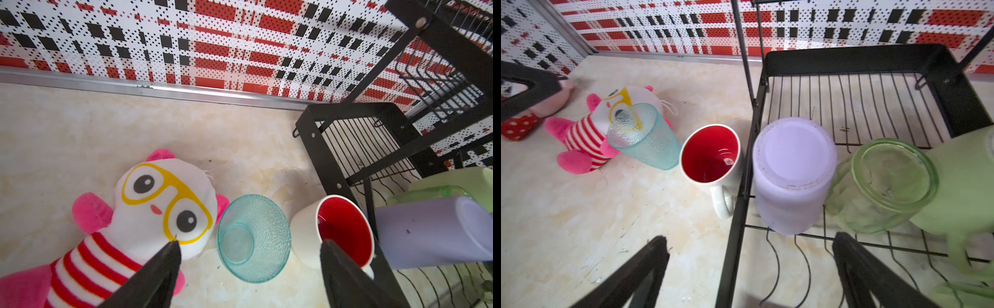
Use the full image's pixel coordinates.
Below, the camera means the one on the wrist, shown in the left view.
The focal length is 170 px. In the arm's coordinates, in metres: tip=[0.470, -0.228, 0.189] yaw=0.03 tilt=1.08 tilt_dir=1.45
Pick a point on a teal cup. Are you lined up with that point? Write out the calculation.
Teal cup: pixel (253, 237)
Spot straight below the gripper: (227, 260)
Offset right in the image ~ 0.052 m
Offset up in the image ~ 0.034 m
Image right, in the arm's axes = (cos(yaw), sin(yaw)) = (cos(0.03), sin(0.03)) = (1.000, 0.030)
Image up, in the arm's axes = (-sin(yaw), cos(yaw)) = (-0.030, 1.000)
Move = offset right * image right + offset up * image up = 0.052 * (1.000, 0.030) + 0.034 * (-0.030, 1.000) = (0.051, 0.036) m
Goal = tip + move = (0.470, -0.228) + (0.051, 0.036) = (0.521, -0.192) m
Distance to move = sqrt(0.051**2 + 0.036**2) = 0.062 m
Lined up (within 0.02 m)? 0.062 >= 0.02, so no
